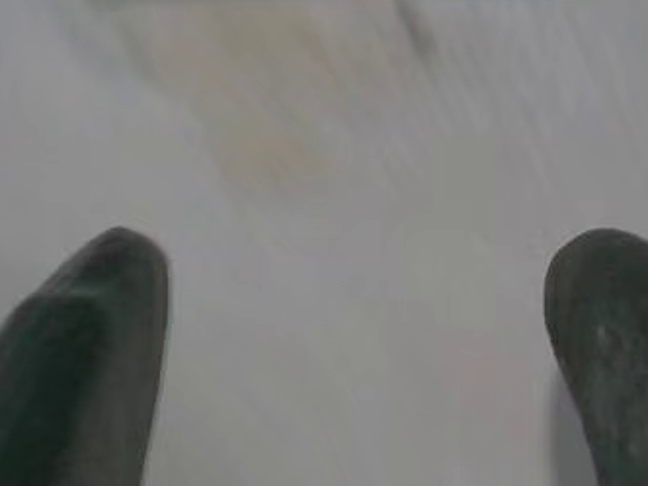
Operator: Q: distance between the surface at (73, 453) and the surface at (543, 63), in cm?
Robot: Just about 7.1 centimeters.
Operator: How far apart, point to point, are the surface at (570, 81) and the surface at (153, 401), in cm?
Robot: Roughly 6.4 centimeters.
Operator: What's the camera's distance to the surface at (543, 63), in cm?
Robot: It's 9.8 centimeters away.
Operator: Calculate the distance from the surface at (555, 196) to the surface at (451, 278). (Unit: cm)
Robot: Roughly 3.3 centimeters.
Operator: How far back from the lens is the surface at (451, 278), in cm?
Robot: Roughly 13.4 centimeters.
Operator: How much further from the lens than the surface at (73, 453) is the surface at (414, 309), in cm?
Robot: Looks like 8.5 centimeters.
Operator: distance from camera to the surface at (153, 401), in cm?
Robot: The depth is 9.3 centimeters.
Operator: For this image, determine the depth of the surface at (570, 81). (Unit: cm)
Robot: It's 9.6 centimeters away.
